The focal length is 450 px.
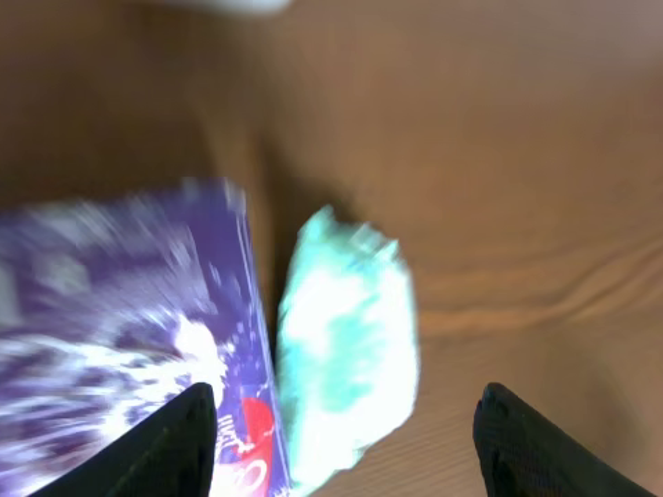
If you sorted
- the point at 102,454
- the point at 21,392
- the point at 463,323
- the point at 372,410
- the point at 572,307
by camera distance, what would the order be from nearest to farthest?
1. the point at 102,454
2. the point at 21,392
3. the point at 372,410
4. the point at 463,323
5. the point at 572,307

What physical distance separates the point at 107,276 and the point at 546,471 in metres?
0.125

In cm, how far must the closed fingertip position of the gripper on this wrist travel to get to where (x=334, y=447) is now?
10.1

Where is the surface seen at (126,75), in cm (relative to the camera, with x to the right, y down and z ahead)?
(-8.7, -7.4, 19.2)

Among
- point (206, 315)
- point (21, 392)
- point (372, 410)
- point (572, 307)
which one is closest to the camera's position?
point (21, 392)

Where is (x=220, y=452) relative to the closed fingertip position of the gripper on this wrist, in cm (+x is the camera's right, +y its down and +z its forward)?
(-3.9, 3.4, 5.6)

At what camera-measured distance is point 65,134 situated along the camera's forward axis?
0.181 meters

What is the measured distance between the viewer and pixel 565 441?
67 mm

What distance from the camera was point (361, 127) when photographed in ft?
0.817

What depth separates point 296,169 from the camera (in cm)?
22.9

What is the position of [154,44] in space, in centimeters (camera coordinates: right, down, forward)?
(-7.8, -8.9, 19.8)

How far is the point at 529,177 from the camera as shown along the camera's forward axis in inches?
12.52

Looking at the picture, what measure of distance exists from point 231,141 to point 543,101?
241mm

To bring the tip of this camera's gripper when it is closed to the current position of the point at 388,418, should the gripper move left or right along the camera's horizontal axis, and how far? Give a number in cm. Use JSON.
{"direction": "right", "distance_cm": 2.3}

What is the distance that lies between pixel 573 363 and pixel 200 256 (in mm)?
310

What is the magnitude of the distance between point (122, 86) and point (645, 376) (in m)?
0.460

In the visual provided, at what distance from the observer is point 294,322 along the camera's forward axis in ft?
0.592

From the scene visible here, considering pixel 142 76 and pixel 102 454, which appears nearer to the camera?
pixel 102 454

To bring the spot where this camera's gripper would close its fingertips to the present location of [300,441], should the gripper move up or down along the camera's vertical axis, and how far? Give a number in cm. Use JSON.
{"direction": "down", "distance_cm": 4.2}

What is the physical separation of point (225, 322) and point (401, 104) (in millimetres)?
173

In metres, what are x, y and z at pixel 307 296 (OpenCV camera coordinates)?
(-0.010, 0.019, 0.183)

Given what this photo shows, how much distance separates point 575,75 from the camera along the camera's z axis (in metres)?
0.347

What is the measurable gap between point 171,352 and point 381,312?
8.6 centimetres

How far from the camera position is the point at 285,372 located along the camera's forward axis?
178mm

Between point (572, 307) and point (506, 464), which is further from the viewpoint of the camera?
point (572, 307)

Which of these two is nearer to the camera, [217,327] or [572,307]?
[217,327]

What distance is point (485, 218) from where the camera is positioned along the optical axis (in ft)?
0.969
